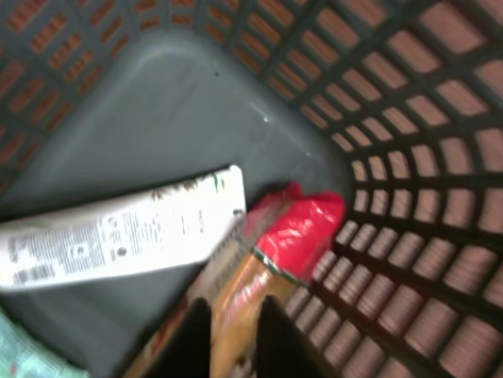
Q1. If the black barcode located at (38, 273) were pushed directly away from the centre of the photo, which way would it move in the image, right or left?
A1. left

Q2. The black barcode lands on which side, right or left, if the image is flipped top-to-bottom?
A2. left

